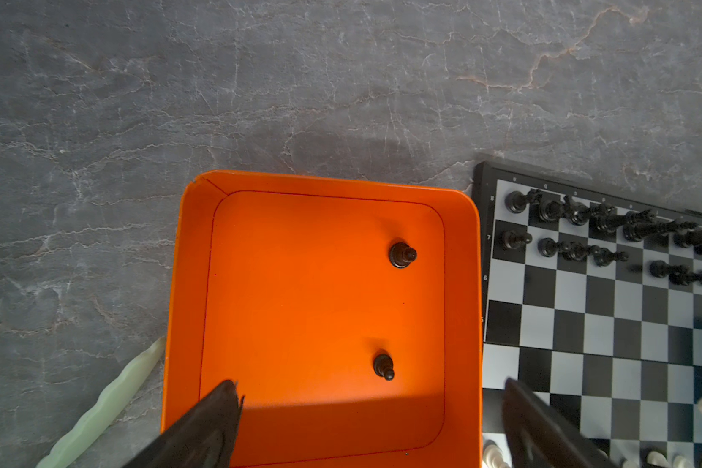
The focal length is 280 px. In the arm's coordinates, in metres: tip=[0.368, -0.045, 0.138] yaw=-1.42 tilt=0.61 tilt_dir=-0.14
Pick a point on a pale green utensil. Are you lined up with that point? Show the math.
Pale green utensil: at (100, 412)
Spot straight below the gripper: (336, 322)
Offset right in the picture ≈ -0.134 m
Offset up in the picture ≈ -0.036 m
Picture right, in the arm's axes = (cos(yaw), sin(yaw)) = (cos(-1.42), sin(-1.42)) = (0.150, -0.989)
Picture up, in the arm's axes = (-sin(yaw), cos(yaw)) = (0.989, 0.150)
Move = offset right × picture right + offset up × picture up = -0.134 × (0.150, -0.989) + (-0.036) × (0.989, 0.150) = (-0.056, 0.127) m
Target = tip + move = (0.368, -0.045) + (-0.056, 0.127) = (0.312, 0.082) m
Distance to move = √((-0.056)² + 0.127²) = 0.139 m
Lined up (within 0.02 m)? 0.139 ≥ 0.02, so no
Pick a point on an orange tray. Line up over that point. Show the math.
Orange tray: at (189, 324)
Spot straight below the gripper: (336, 322)
Offset right in the picture ≈ -0.092 m
Offset up in the picture ≈ 0.008 m
Picture right, in the arm's axes = (cos(yaw), sin(yaw)) = (cos(-1.42), sin(-1.42)) = (0.150, -0.989)
Picture up, in the arm's axes = (-sin(yaw), cos(yaw)) = (0.989, 0.150)
Move = offset right × picture right + offset up × picture up = -0.092 × (0.150, -0.989) + 0.008 × (0.989, 0.150) = (-0.006, 0.092) m
Target = tip + move = (0.368, -0.045) + (-0.006, 0.092) = (0.362, 0.047) m
Distance to move = √((-0.006)² + 0.092²) = 0.092 m
Already lined up (within 0.02 m)? 0.092 ≥ 0.02, so no
